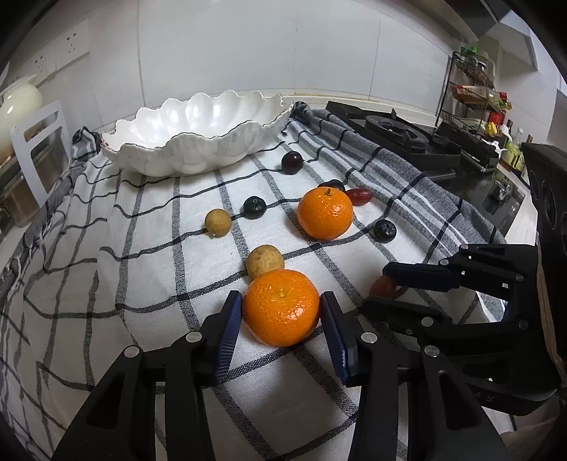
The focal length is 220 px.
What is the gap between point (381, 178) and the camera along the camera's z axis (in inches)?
9.37

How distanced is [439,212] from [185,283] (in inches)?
10.53

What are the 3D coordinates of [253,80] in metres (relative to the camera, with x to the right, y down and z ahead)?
(-0.059, -0.351, 0.379)

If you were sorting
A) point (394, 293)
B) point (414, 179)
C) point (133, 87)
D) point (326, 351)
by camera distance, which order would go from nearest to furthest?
point (326, 351)
point (394, 293)
point (414, 179)
point (133, 87)

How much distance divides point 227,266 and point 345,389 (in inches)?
4.64

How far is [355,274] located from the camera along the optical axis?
0.522 feet

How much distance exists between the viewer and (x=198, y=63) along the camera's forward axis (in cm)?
30.5

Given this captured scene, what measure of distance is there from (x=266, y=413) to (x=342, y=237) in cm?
14.8

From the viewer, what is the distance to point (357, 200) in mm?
210

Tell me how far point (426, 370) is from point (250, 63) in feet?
1.73

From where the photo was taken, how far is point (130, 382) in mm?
47

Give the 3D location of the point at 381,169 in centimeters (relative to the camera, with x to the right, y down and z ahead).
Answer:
(12.3, -8.7, 23.6)

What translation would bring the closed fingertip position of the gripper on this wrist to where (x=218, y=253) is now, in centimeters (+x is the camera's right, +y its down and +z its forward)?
(-4.9, -2.5, 3.7)

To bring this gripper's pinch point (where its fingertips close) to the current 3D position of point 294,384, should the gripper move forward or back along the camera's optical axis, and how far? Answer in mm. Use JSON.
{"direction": "back", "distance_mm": 26}

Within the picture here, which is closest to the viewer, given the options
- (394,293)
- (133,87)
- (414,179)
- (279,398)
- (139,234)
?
(279,398)

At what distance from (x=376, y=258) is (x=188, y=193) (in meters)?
0.20

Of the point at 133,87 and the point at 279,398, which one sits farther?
the point at 133,87

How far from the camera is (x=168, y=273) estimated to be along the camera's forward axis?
0.15 m

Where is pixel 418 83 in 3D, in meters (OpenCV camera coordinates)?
(0.489, -0.559, 0.505)

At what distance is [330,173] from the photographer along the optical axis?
0.26 meters

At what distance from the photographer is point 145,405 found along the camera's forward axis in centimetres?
4.6

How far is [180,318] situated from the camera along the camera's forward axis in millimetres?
128

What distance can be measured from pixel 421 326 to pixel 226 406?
115mm

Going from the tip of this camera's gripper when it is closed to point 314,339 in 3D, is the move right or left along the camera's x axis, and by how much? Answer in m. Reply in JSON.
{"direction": "right", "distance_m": 0.021}

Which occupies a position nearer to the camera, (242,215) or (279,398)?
(279,398)

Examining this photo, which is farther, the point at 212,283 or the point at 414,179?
the point at 414,179

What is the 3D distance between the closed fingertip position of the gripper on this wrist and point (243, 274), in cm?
3.8
